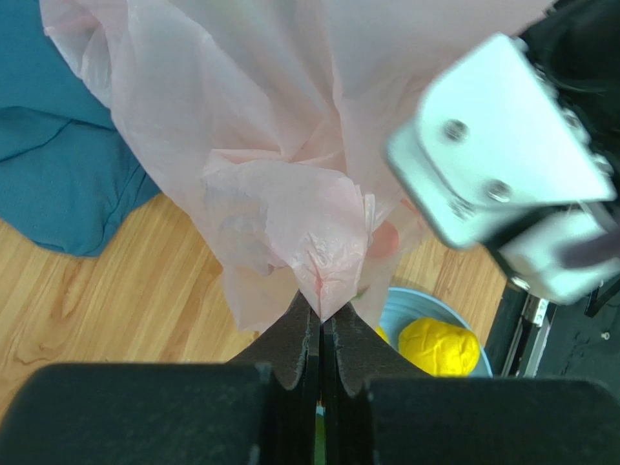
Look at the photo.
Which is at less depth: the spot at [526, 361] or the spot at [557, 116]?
the spot at [557, 116]

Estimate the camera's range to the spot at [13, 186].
about 31.5 cm

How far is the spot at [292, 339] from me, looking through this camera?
about 8.9 cm

